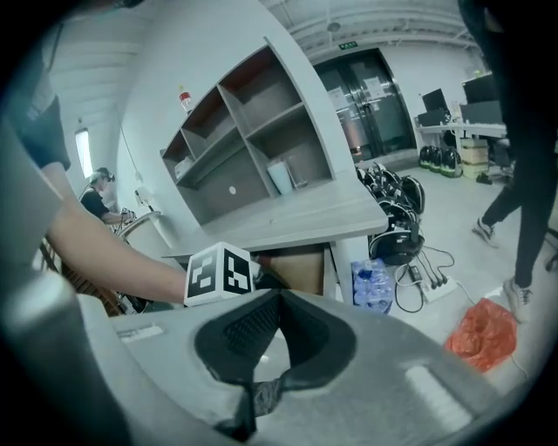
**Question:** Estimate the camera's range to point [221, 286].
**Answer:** Around 0.118 metres.

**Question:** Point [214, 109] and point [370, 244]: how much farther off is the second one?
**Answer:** About 0.186 metres further away.

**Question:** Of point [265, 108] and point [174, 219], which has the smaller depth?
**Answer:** point [265, 108]

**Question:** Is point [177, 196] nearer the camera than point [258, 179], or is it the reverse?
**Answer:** It's point [258, 179].

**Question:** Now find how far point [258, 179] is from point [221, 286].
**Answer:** Around 0.617 metres.

